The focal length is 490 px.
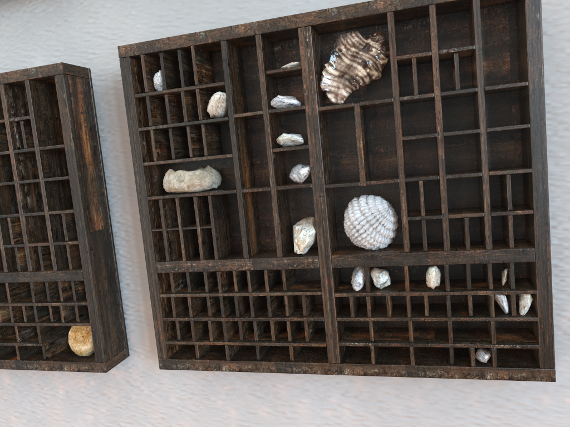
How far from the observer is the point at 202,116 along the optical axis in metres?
0.58

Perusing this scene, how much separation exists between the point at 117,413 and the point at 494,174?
622mm

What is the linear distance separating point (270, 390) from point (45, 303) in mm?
332

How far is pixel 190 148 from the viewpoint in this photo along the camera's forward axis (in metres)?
0.60

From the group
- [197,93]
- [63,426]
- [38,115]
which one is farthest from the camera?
[63,426]

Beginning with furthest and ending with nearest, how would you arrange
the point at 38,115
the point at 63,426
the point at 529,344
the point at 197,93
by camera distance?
1. the point at 63,426
2. the point at 38,115
3. the point at 197,93
4. the point at 529,344

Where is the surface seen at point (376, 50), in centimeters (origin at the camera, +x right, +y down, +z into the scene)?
(10, -17, 53)

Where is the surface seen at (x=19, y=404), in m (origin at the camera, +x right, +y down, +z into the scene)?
(-0.42, 0.31, 0.79)

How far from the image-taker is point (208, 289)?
0.62 meters

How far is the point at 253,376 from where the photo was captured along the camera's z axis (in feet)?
2.21

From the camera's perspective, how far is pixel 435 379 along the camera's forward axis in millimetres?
606

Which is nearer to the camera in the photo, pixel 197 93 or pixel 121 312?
pixel 197 93

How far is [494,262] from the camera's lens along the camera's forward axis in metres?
0.52

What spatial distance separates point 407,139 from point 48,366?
575 mm

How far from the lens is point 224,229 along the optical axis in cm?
62

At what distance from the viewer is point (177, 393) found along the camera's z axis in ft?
2.32

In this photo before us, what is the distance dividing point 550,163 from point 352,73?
0.24m

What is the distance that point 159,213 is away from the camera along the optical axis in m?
0.64

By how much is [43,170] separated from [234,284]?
0.30m

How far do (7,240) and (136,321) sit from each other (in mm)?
213

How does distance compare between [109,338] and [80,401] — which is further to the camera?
[80,401]

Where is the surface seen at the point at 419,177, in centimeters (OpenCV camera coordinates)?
(14, -3, 53)
